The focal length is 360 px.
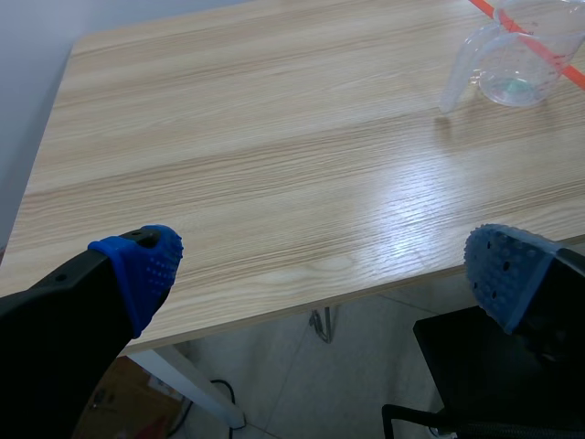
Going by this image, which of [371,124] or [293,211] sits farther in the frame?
[371,124]

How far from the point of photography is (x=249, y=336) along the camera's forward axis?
1116 millimetres

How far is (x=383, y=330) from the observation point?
1.084 metres

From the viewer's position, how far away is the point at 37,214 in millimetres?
379

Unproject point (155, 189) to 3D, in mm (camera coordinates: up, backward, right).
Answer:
(39, -385, -150)

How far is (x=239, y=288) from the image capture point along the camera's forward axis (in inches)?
12.07

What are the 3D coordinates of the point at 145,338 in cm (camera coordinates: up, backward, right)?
(-9.0, -28.7, -12.0)

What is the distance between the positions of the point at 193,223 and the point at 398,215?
19.8 cm

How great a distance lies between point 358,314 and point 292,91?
0.820 m

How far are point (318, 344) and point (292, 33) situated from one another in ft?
2.771

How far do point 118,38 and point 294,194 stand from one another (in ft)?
1.566

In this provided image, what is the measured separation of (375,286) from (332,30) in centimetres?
43.5

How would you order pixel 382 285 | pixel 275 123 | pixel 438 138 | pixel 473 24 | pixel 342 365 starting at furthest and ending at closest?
pixel 342 365, pixel 473 24, pixel 275 123, pixel 438 138, pixel 382 285

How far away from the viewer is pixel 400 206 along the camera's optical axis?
1.125 ft

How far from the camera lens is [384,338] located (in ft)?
3.514

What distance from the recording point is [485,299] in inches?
4.08

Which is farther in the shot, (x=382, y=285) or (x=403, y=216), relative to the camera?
(x=403, y=216)

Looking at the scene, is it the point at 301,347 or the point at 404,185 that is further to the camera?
the point at 301,347

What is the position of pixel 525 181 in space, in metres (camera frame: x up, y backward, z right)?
(0.044, -0.346, 0.223)

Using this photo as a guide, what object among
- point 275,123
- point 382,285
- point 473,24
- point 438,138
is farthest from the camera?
point 473,24

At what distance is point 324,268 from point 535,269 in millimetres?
228

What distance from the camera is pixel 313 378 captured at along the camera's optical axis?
1026 millimetres

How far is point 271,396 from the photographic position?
101.1cm
